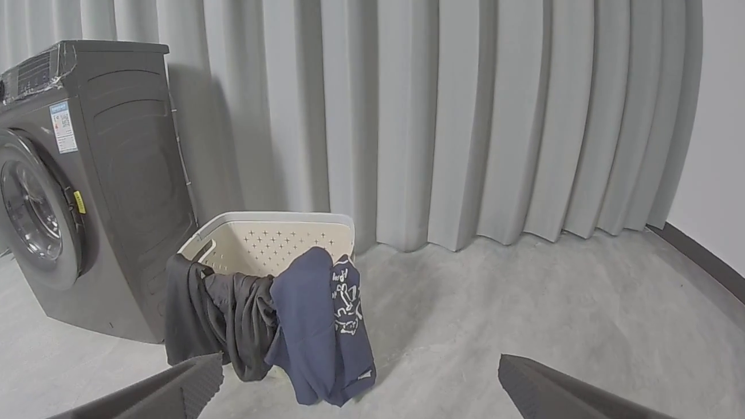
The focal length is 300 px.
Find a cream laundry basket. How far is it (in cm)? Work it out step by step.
Pixel: (256, 244)
Edges: (185, 243), (353, 245)
Apparent size = √((353 - 185)² + (245 - 243)²) = 168 px
Actual size ≈ 40.7 cm
Depth = focal length · actual size / apparent size = 300 · 40.7 / 168 = 72.7 cm
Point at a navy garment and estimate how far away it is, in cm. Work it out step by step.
Pixel: (320, 347)
Edges: (277, 335), (363, 320)
Apparent size = √((363 - 277)² + (335 - 320)²) = 87 px
Actual size ≈ 16.4 cm
Depth = focal length · actual size / apparent size = 300 · 16.4 / 87 = 56.6 cm
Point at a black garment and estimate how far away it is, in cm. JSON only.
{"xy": [225, 314], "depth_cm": 55.0}
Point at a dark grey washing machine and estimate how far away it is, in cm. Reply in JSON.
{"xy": [83, 134], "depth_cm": 49.7}
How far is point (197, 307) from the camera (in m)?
0.533
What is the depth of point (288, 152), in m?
1.039
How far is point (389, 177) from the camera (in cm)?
109.4
